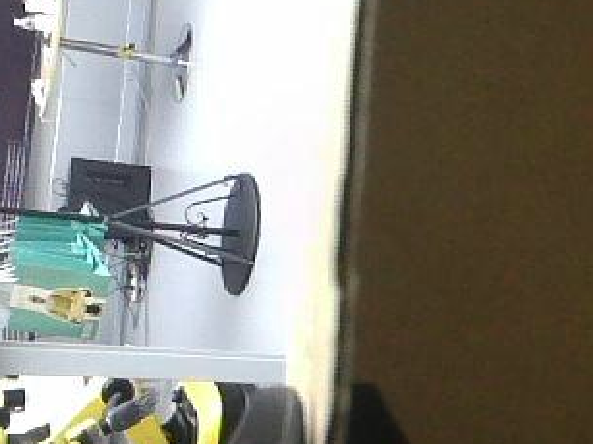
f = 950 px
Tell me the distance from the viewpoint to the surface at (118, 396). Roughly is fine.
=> I'd say 301cm.
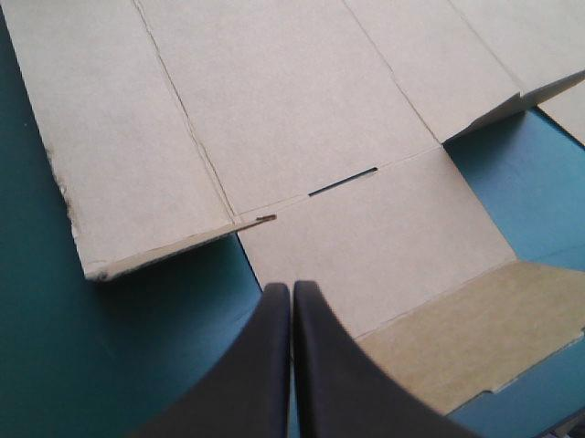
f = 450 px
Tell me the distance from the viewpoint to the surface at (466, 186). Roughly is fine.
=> I'd say 35cm.
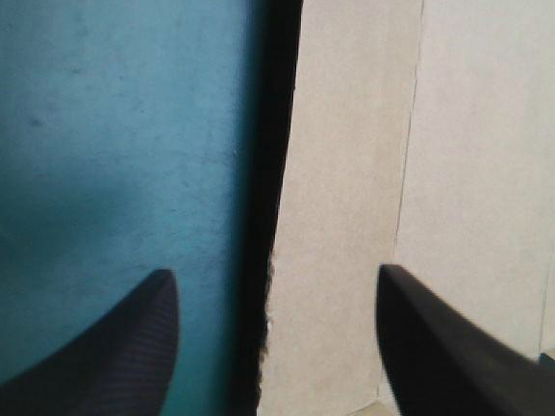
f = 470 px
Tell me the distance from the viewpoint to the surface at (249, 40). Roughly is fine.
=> I'd say 21cm.
